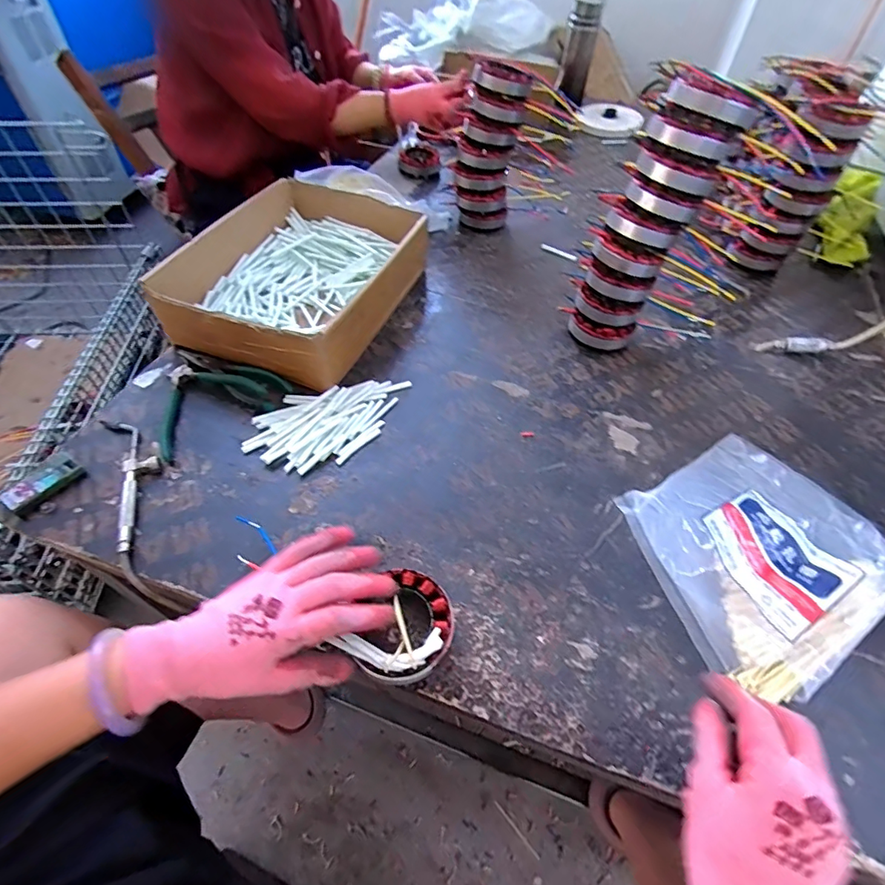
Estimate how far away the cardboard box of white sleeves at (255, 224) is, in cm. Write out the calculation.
Endpoints: (154, 267), (374, 338)
Actual size ≈ 32.0 cm
Size in pixels = √((374 - 154)² + (338 - 267)²) = 231 px
Focal length ≈ 470 px
Distance from the camera = focal length × actual size / size in pixels = 470 × 32.0 / 231 = 65.1 cm
